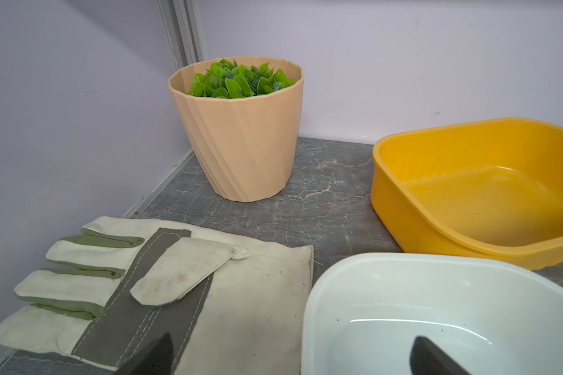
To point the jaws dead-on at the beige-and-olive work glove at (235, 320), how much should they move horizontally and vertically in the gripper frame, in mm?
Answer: 39 mm left / 72 mm down
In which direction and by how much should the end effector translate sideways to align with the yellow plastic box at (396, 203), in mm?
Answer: 106 mm right
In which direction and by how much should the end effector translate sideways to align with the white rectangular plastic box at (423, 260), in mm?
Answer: 95 mm right
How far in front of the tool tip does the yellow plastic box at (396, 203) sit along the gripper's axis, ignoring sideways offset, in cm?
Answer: 14.6 cm
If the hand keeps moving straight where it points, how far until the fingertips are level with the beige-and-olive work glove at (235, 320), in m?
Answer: 0.077 m
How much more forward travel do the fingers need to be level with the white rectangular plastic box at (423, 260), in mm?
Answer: 72 mm
